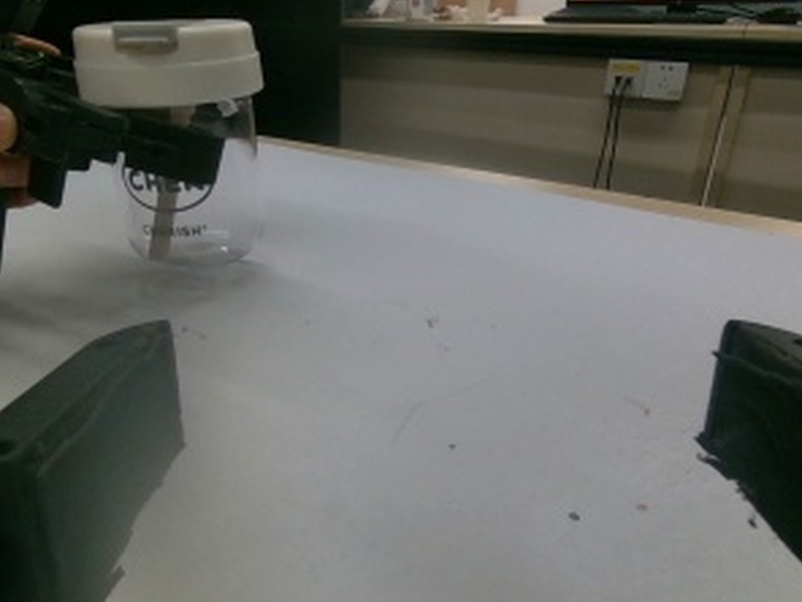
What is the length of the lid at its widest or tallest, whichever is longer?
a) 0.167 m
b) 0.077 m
b)
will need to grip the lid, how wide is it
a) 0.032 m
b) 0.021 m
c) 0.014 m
a)
